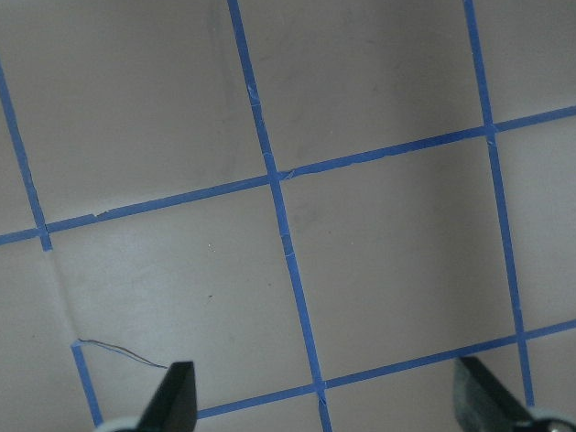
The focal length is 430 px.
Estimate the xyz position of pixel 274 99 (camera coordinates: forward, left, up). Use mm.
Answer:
(441, 14, 121)

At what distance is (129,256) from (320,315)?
0.708 feet

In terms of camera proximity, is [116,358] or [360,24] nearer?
[360,24]

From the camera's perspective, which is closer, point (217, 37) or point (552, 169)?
point (217, 37)

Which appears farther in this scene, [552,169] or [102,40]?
[552,169]

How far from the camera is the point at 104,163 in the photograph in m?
0.44

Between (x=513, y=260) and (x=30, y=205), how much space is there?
0.52 meters

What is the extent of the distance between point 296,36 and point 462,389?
0.39m

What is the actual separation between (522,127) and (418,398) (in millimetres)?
325

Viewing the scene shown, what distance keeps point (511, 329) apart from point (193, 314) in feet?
1.18

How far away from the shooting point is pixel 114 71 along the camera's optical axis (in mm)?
429

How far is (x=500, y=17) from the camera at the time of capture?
0.44m

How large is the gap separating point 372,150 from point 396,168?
3.3 centimetres

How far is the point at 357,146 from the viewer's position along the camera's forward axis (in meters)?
0.45

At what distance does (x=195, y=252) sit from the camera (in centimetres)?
45.6

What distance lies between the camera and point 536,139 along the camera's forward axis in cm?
46.2

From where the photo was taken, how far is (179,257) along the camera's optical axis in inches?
17.94

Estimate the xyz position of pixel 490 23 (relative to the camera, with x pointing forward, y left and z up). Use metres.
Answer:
(0.443, -0.212, 0.202)

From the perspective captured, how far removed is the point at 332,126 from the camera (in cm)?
44.8

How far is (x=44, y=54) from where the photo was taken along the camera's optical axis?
42.3cm

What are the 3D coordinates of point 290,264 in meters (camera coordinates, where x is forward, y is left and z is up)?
(0.463, -0.003, -0.052)
